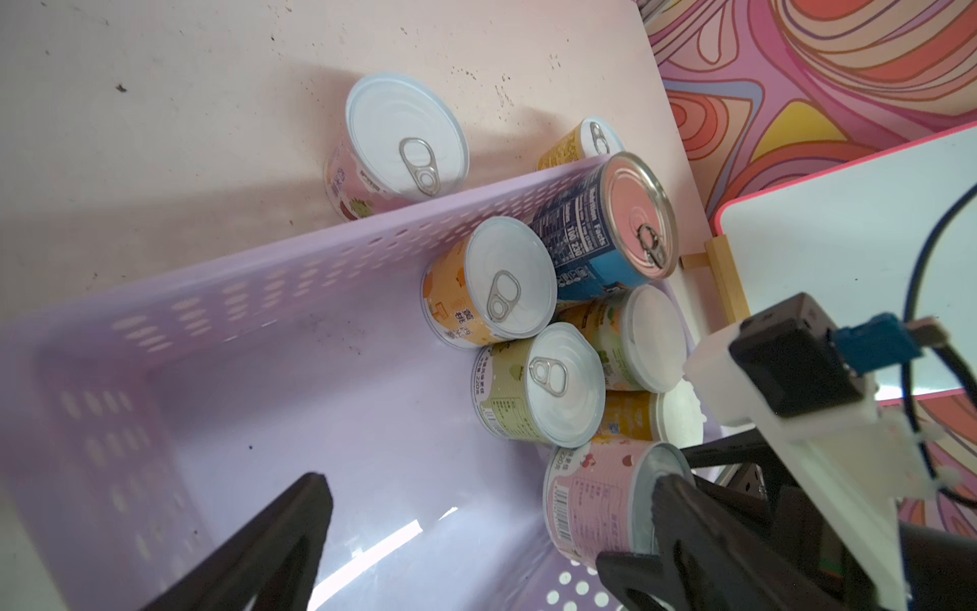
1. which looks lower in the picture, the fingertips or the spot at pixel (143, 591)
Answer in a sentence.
In the picture, the spot at pixel (143, 591) appears lower than the fingertips.
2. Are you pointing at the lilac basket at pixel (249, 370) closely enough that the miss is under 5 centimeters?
no
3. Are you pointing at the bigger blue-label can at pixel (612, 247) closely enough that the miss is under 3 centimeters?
no
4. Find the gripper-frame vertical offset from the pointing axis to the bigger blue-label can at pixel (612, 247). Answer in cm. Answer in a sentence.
Move 2.1 centimeters up.
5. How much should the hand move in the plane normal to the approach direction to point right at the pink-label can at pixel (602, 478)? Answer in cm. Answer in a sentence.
It's 6.6 centimeters right and 9.0 centimeters down.
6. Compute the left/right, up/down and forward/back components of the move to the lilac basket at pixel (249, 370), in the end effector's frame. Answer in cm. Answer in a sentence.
It's 12.6 centimeters left, 2.3 centimeters down and 8.1 centimeters forward.
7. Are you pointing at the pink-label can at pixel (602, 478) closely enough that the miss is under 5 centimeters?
no
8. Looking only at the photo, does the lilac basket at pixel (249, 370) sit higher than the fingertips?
Yes.
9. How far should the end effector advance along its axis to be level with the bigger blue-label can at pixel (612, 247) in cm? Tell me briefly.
The bigger blue-label can at pixel (612, 247): 13.7 centimeters.
